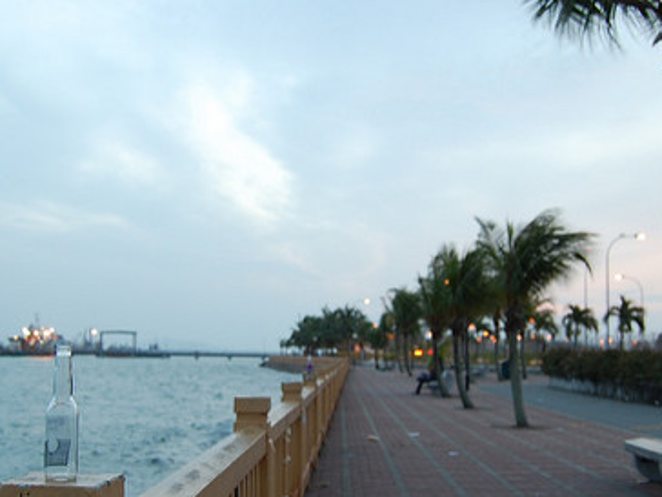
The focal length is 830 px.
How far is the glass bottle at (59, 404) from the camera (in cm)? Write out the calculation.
Edge pixels: (63, 343), (60, 482)
Real size ~ 34.6 cm
Size in the image = sqrt((63 - 60)**2 + (482 - 343)**2) = 139 px
Depth = focal length * real size / size in the image = 830 * 34.6 / 139 = 206.6 cm
